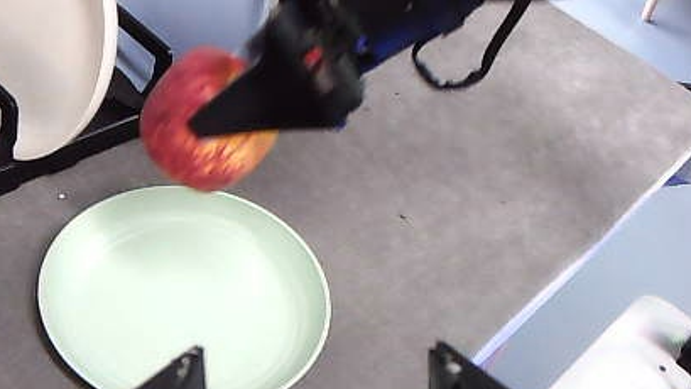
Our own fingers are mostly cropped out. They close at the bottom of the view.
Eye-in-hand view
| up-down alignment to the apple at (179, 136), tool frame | Down: 4 centimeters |
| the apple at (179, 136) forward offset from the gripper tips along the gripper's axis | 31 centimeters |
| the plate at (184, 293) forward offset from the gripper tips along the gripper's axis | 38 centimeters |
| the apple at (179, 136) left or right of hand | Left |
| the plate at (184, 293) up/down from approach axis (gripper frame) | Down: 17 centimeters |
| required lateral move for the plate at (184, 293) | Left |
